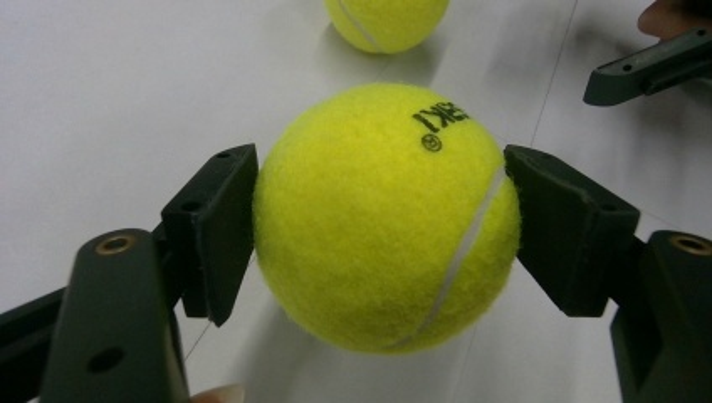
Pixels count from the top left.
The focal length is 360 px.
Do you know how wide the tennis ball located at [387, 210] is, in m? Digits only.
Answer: 0.066
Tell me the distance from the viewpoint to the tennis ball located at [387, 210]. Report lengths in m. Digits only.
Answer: 0.075
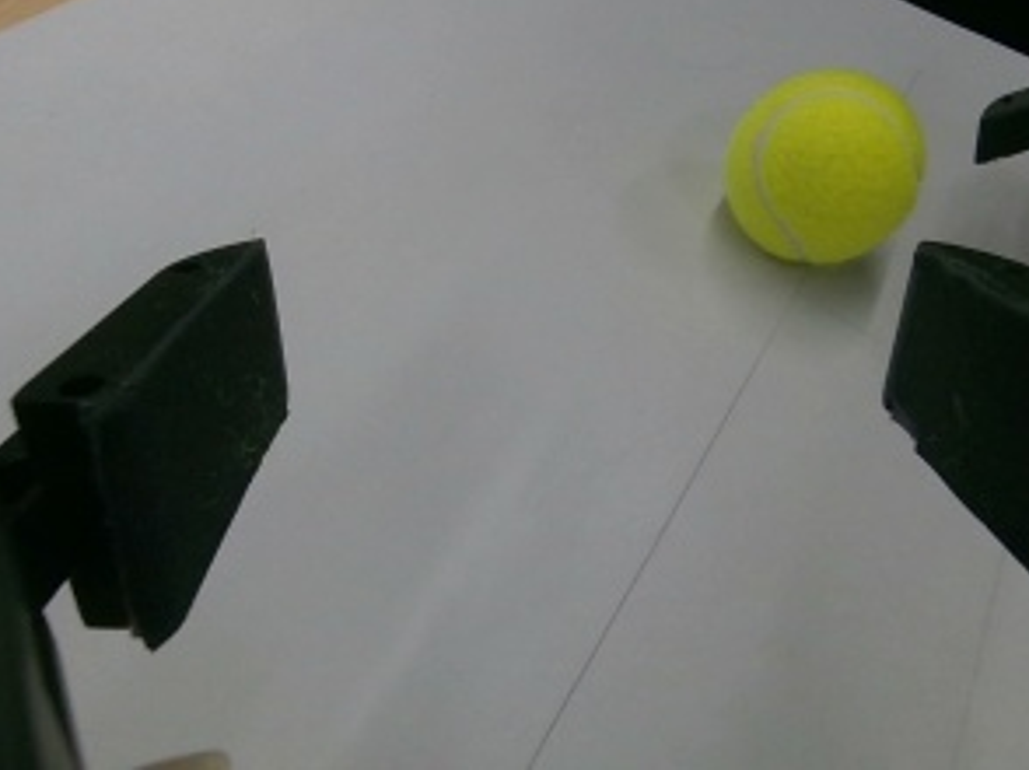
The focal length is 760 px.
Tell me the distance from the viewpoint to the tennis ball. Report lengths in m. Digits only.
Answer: 0.239
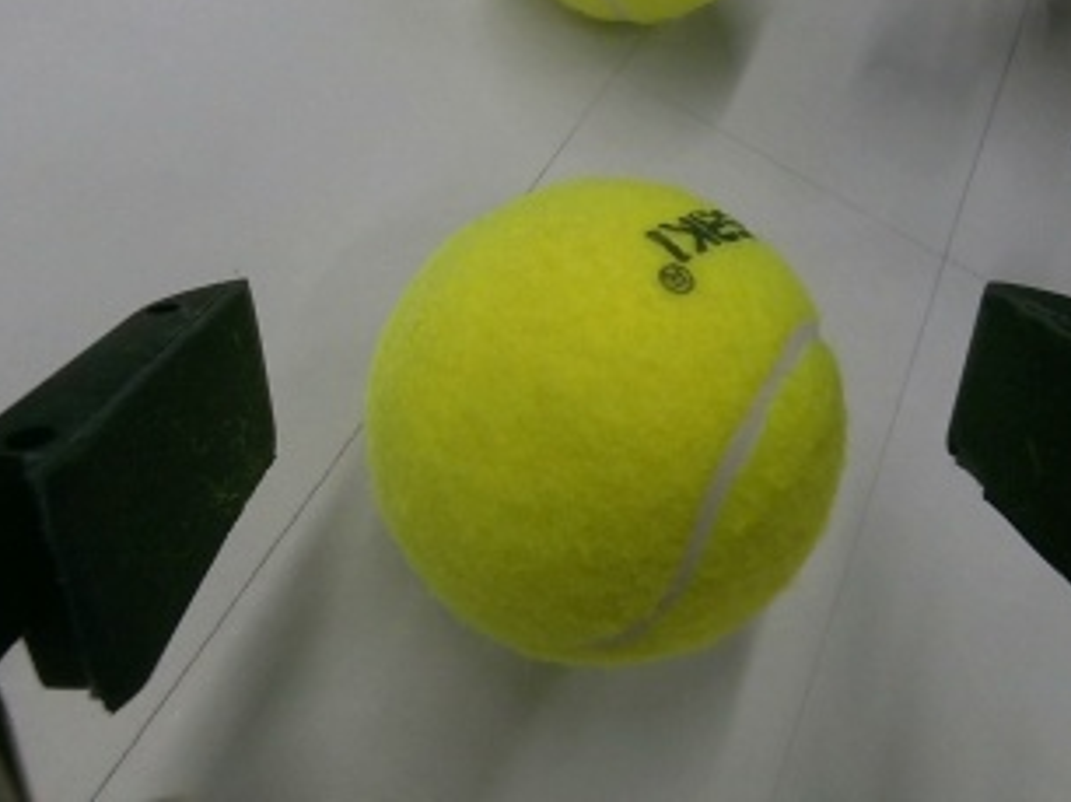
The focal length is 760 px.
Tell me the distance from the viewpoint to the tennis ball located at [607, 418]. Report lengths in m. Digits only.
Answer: 0.077
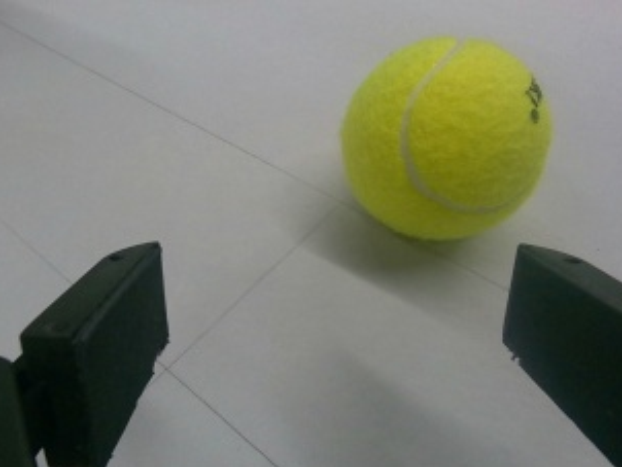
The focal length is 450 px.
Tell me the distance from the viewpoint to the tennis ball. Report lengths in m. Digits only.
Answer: 0.123
